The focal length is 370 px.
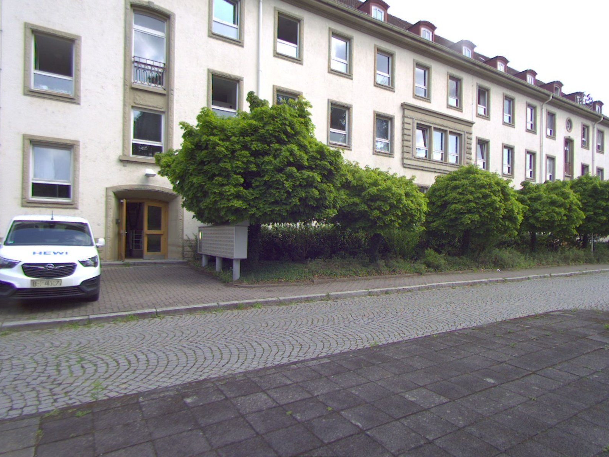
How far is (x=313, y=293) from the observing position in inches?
385

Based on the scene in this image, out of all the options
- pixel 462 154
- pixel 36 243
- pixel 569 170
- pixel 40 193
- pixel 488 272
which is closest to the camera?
pixel 36 243

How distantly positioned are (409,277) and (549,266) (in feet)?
32.3

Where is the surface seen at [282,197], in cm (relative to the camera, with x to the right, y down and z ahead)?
(-59, -82, 1038)

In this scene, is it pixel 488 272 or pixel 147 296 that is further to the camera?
pixel 488 272

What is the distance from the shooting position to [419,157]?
21604 millimetres

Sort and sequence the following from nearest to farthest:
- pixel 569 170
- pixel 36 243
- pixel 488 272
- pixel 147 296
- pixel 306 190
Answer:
pixel 36 243 → pixel 147 296 → pixel 306 190 → pixel 488 272 → pixel 569 170

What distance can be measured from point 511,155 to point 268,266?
22.7m

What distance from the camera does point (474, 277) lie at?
13600 millimetres

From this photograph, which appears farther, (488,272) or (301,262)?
(488,272)

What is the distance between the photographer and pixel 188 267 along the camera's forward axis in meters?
13.5

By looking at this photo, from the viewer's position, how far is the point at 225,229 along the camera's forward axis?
11.5 metres

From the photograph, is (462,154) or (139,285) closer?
(139,285)

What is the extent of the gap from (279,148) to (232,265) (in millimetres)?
3581

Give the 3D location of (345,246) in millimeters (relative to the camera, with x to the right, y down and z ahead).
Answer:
(1888, 808, 17242)

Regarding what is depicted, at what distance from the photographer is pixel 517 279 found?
45.4 ft

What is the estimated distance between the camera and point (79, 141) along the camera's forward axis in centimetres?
1325

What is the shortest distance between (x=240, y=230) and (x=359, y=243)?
7942mm

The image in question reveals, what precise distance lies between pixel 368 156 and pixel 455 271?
25.2ft

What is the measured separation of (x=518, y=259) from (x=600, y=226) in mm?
7473

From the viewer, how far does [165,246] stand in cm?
1529

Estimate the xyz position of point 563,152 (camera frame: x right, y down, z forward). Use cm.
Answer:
(2227, -630, 3148)

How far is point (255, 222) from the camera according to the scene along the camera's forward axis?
1173cm
